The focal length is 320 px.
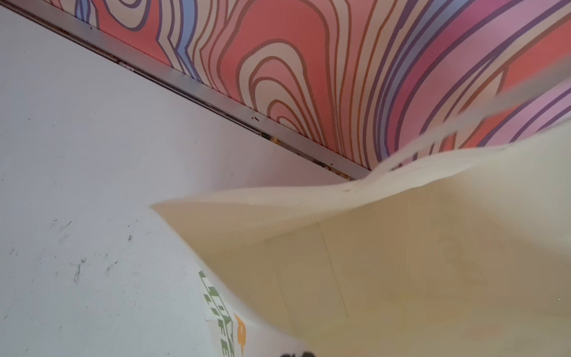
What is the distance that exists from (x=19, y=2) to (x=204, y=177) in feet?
0.947

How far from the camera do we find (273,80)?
38.0 cm

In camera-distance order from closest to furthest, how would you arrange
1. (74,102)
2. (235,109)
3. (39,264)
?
(39,264), (74,102), (235,109)

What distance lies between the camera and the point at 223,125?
0.398m

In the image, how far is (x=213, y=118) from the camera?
397mm

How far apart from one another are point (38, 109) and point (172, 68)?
152 mm

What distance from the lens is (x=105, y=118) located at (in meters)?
0.363

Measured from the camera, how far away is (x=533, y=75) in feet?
0.897

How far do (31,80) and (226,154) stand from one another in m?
0.219

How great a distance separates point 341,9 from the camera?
0.286m

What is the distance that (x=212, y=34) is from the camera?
0.357m

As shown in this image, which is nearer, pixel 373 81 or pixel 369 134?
pixel 373 81

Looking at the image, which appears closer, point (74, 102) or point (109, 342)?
point (109, 342)

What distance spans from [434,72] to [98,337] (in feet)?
1.271

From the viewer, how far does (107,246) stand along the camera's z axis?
322 mm

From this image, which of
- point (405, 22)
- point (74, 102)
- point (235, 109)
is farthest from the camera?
point (235, 109)

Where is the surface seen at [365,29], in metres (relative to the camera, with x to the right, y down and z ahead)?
(0.072, -0.124, 0.292)

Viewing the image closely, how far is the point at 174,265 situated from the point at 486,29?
0.344 meters

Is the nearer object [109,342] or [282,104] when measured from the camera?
[109,342]

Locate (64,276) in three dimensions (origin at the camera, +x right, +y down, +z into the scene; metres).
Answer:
(-0.208, 0.087, 0.303)

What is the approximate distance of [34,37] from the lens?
1.219 feet

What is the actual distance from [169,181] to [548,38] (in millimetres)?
362

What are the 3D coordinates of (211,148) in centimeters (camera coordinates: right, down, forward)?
(-8.7, -3.3, 38.5)
